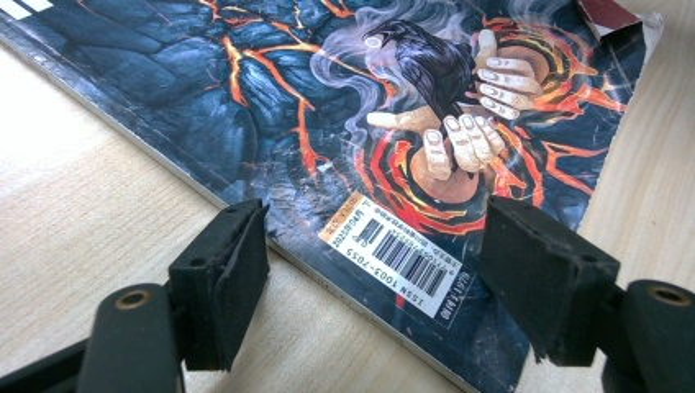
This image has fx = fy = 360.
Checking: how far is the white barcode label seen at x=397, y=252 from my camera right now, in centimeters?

9.6 cm

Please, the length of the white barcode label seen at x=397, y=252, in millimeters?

36 mm

